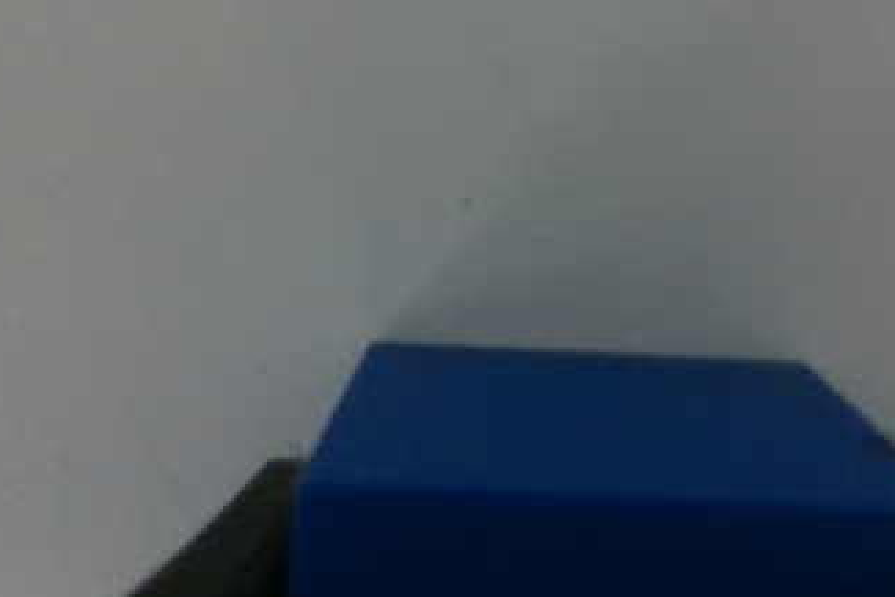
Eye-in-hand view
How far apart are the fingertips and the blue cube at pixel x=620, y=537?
2.4 cm
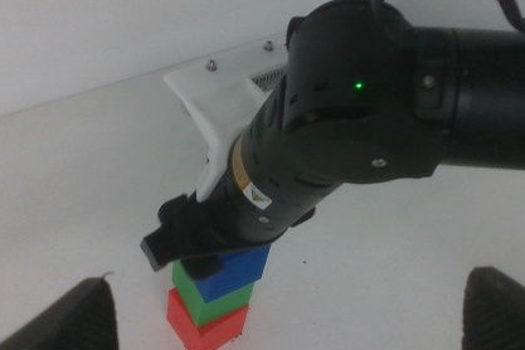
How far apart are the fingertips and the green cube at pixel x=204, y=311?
33.4 cm
